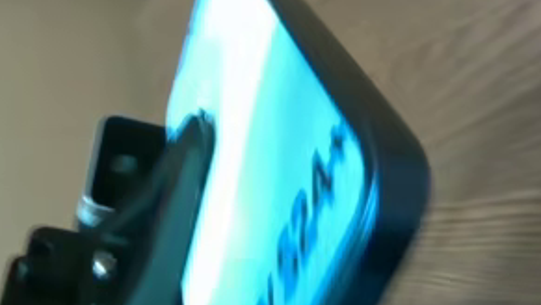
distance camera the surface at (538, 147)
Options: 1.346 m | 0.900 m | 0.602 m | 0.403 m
0.403 m

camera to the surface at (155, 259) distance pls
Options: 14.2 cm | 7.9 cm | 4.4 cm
14.2 cm

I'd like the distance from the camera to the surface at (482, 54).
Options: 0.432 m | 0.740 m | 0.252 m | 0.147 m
0.432 m

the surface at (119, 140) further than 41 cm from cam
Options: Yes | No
No

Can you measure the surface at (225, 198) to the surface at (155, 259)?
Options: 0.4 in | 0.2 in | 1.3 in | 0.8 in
1.3 in

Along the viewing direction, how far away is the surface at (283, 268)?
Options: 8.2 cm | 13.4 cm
8.2 cm

